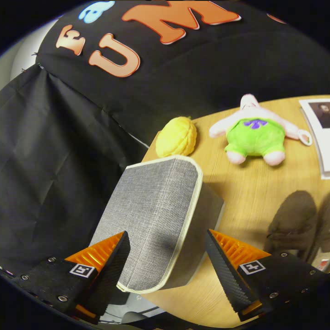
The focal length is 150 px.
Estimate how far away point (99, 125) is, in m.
0.919
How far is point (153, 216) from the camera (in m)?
0.211
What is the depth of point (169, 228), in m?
0.198
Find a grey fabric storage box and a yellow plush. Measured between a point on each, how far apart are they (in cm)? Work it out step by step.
Grey fabric storage box: pixel (153, 215), depth ≈ 21.1 cm
Yellow plush: pixel (176, 136), depth ≈ 47.3 cm
Difference in the image plane ≈ 20.9 cm
Depth difference = 47.3 − 21.1 = 26.2 cm
Total distance = √(difference in the image plane² + depth difference²) = √(20.9² + 26.2²) = 33.5 cm
